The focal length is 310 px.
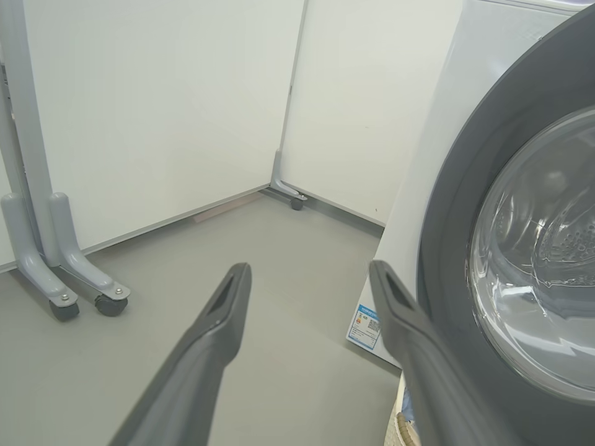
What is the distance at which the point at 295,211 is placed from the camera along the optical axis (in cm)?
124.5

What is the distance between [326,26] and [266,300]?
924mm

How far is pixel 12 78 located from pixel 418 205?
2.371 feet

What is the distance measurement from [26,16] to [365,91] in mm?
884

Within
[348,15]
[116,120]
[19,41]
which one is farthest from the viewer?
[348,15]

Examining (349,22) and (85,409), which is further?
(349,22)

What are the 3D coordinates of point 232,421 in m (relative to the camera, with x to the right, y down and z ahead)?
(-0.105, 0.325, 0.498)

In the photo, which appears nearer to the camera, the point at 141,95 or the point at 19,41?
the point at 19,41

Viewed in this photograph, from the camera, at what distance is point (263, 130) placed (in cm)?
113.4

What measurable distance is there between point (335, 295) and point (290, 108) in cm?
75.4

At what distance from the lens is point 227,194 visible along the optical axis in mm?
1114

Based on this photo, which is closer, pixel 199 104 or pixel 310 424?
pixel 310 424

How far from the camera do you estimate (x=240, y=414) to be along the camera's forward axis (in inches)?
20.15

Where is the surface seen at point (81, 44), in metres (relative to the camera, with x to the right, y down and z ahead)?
(-0.410, -0.340, 0.556)

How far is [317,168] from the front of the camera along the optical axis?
121.3 centimetres

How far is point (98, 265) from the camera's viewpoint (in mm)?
765

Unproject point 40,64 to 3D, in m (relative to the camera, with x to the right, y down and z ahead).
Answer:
(-0.458, -0.283, 0.519)

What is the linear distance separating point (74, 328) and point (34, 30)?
0.553 meters

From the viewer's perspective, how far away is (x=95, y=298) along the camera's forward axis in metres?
0.681

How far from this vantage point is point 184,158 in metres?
0.890

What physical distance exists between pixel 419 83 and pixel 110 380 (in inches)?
42.68

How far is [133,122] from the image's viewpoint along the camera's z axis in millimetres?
716

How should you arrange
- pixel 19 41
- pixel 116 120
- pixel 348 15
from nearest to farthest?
1. pixel 19 41
2. pixel 116 120
3. pixel 348 15
